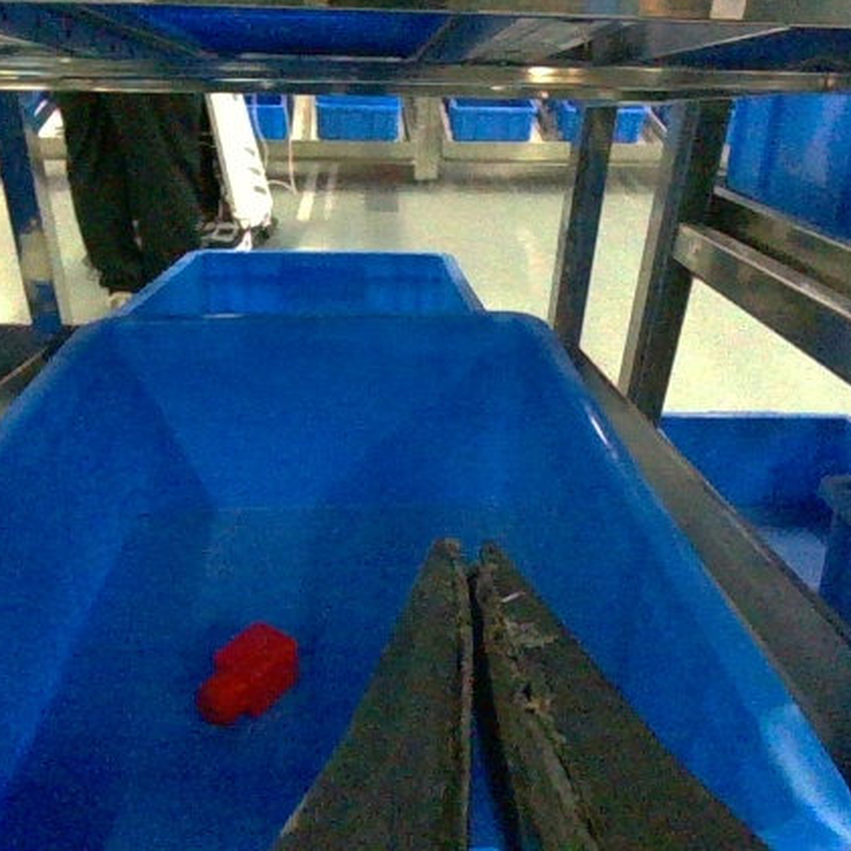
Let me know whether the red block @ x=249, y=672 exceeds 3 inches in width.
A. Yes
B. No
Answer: B. No
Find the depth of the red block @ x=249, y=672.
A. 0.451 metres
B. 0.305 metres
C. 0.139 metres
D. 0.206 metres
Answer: A. 0.451 metres
